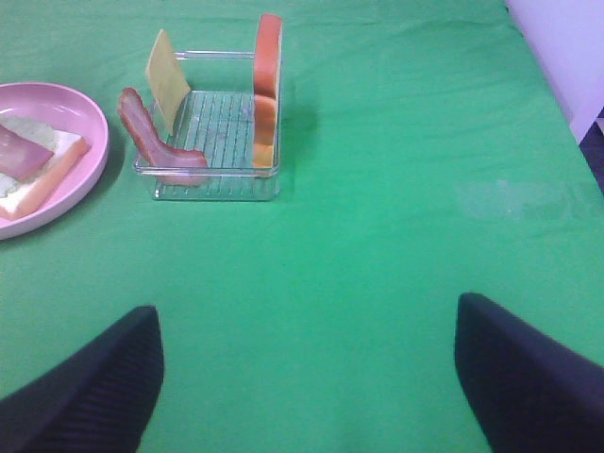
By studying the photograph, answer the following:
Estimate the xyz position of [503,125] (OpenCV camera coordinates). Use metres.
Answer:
(0.226, -0.095, 0.535)

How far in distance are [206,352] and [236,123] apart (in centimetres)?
26.6

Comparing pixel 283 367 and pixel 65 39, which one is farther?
pixel 65 39

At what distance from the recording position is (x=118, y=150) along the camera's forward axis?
495 millimetres

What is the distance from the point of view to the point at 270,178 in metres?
0.45

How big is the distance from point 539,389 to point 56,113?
550 millimetres

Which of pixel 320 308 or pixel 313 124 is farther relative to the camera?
pixel 313 124

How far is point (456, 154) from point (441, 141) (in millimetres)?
24

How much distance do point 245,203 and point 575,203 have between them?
32.0cm

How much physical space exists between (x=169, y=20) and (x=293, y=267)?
0.44 metres

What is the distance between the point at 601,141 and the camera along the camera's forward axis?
0.54m

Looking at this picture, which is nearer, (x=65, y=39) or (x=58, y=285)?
(x=58, y=285)

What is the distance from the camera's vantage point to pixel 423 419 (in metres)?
0.33

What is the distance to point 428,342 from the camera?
1.210 feet

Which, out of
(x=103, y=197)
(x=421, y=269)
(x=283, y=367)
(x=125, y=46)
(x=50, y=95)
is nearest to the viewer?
(x=283, y=367)

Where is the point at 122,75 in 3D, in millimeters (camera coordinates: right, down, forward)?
(-218, -162, 576)

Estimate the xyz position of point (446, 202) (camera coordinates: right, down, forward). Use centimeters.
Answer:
(14.1, -0.7, 46.2)

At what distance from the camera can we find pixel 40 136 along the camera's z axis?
0.47 m

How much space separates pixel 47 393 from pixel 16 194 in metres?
0.41

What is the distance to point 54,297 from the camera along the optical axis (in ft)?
1.26

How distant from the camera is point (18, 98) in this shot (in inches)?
20.50

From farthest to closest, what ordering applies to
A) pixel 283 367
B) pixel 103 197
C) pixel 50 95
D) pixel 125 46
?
pixel 125 46 > pixel 50 95 > pixel 103 197 > pixel 283 367

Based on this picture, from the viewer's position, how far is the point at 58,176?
0.46m
